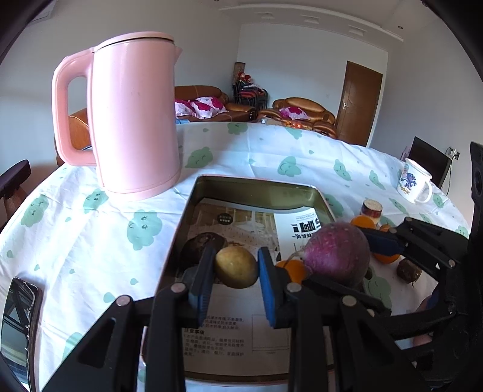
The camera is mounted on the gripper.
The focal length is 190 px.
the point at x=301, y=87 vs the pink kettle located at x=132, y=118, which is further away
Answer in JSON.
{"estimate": "point at x=301, y=87"}

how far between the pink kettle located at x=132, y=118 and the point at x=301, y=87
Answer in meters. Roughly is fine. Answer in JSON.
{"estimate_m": 4.3}

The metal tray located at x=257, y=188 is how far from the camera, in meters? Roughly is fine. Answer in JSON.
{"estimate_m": 0.2}

